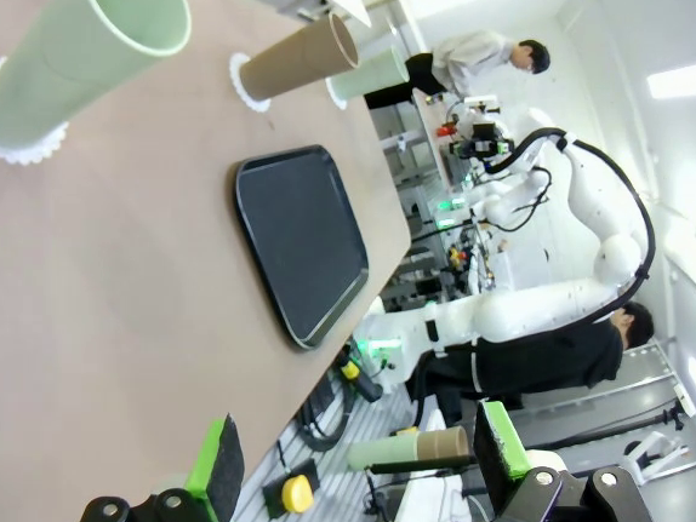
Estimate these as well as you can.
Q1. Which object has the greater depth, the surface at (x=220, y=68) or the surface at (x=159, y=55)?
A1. the surface at (x=220, y=68)

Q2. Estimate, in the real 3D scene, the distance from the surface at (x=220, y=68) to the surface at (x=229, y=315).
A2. 33.3 cm

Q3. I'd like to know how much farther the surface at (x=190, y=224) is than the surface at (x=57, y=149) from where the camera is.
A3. 13.7 cm

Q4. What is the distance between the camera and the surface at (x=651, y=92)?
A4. 278.5 cm

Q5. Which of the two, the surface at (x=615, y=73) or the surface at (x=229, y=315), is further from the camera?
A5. the surface at (x=615, y=73)

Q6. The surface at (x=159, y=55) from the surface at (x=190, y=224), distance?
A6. 24.7 cm

